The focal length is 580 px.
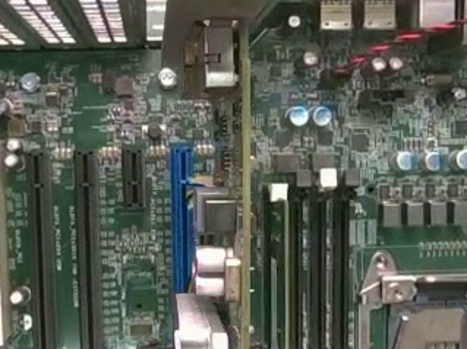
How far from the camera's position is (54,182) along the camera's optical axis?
242mm

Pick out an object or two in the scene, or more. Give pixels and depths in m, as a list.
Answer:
- gpu (220, 273): 0.143 m
- black memory sockets (308, 258): 0.257 m

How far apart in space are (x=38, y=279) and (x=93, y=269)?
0.078ft

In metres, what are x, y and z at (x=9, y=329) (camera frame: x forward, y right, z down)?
(0.237, -0.097, 0.067)

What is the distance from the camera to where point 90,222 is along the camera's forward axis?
23.9 centimetres

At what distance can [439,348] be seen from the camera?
267mm

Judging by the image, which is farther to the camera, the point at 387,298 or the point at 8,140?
the point at 387,298

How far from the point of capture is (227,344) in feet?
0.423

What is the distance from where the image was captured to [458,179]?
0.266m

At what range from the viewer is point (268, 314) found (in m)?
0.254

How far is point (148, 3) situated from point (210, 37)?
0.193ft

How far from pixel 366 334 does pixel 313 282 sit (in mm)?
34

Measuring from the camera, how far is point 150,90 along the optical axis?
0.807 feet

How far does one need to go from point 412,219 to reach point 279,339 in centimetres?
7.7

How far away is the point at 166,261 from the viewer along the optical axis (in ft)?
0.818

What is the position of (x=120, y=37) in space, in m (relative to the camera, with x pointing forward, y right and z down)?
(0.219, -0.044, -0.053)
